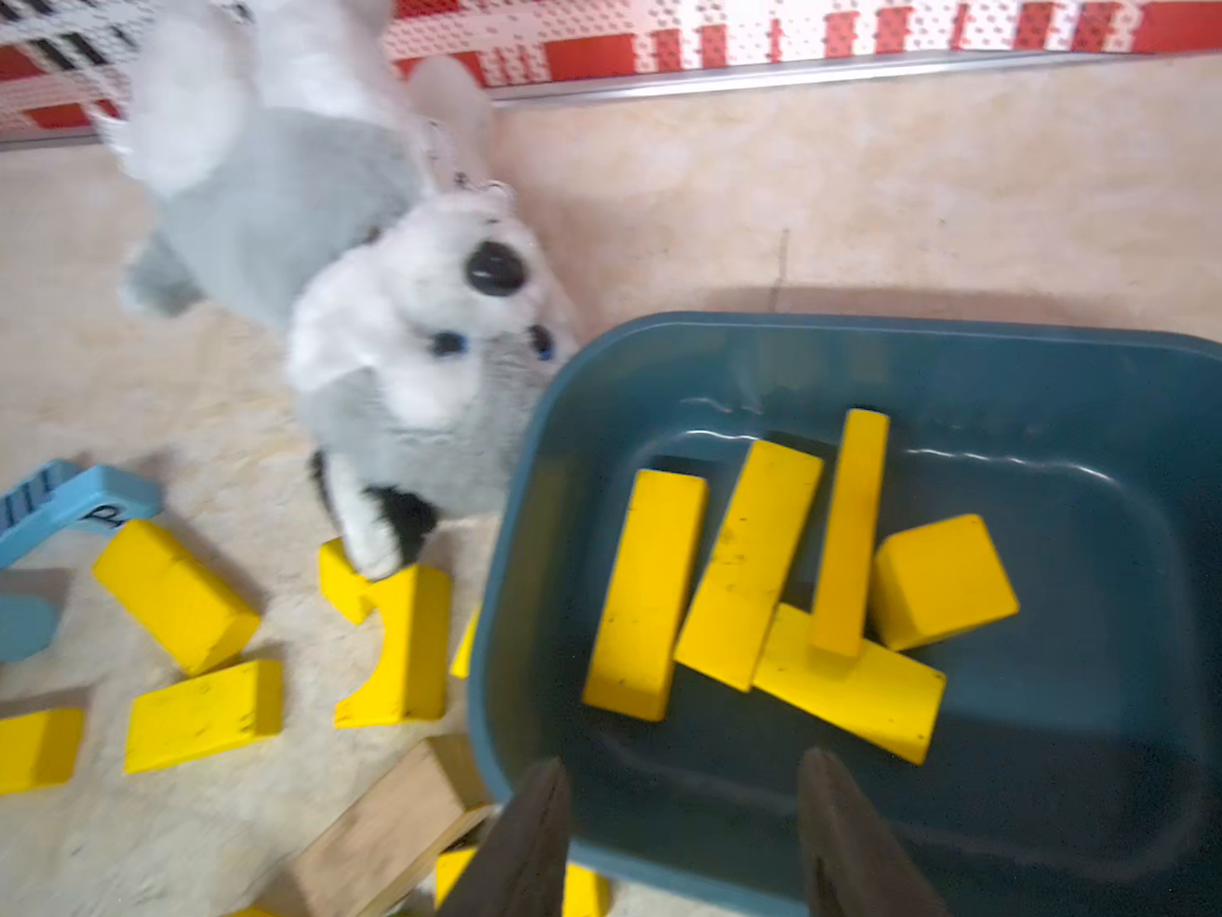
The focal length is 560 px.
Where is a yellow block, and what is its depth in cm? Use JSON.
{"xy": [767, 510], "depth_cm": 22.0}
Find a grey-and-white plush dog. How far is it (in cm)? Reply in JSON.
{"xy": [338, 221], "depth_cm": 20.8}
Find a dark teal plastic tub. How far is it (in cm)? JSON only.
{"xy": [1175, 810], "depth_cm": 17.7}
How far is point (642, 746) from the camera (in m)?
0.209
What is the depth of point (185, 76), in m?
0.214
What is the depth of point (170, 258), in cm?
27.2
